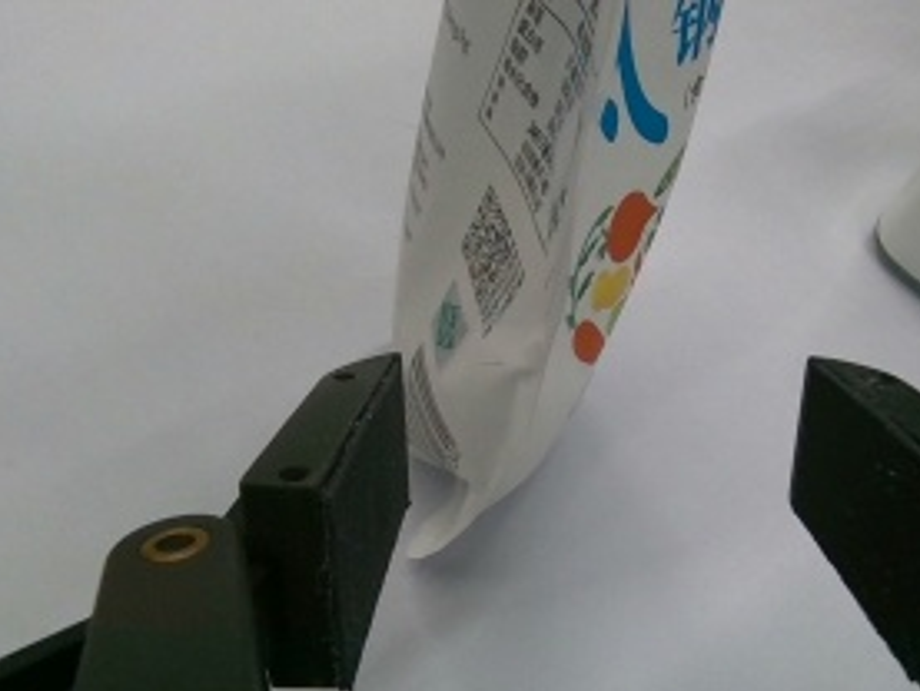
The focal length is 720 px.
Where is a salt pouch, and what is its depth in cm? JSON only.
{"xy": [562, 94], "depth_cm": 9.7}
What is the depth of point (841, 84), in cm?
31.2
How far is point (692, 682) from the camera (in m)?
0.162
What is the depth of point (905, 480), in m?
0.080
